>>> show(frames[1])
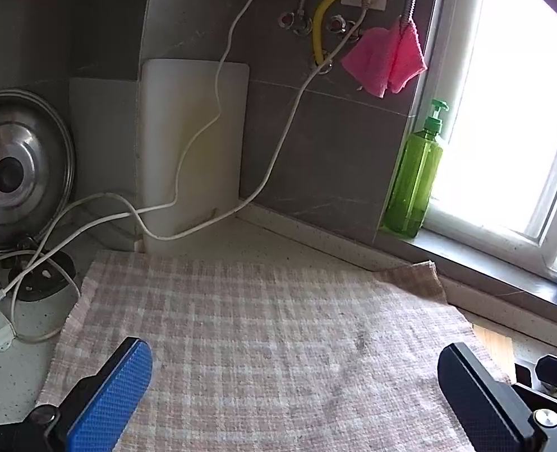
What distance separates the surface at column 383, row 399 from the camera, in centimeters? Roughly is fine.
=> approx. 39cm
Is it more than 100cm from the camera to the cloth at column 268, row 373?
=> no
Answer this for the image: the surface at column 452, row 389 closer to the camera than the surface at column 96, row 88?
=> yes
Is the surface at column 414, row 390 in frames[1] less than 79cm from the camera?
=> yes
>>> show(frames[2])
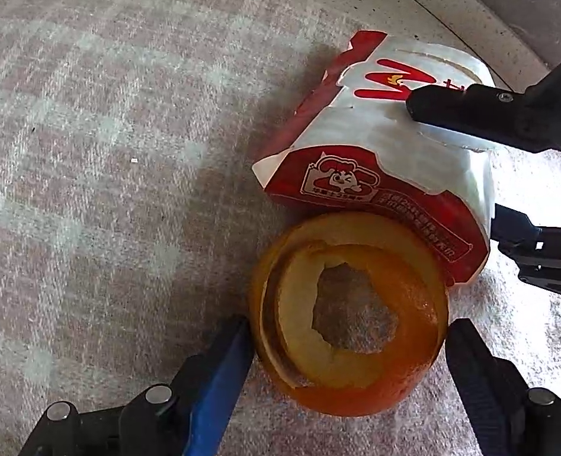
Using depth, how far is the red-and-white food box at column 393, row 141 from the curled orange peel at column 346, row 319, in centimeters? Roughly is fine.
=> approx. 7cm
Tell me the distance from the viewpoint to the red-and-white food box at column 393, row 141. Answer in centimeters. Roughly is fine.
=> approx. 11cm
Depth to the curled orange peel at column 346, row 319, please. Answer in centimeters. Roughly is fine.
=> approx. 14cm
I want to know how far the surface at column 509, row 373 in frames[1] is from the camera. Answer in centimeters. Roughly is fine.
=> approx. 44cm
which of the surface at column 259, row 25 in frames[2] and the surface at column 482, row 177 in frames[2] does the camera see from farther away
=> the surface at column 259, row 25 in frames[2]
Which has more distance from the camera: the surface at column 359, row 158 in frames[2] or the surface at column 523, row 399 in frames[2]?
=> the surface at column 359, row 158 in frames[2]
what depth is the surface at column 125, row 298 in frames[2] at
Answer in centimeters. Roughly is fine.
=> approx. 12cm
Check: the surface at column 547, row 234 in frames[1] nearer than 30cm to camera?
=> no
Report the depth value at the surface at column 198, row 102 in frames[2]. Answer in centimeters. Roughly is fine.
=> approx. 16cm
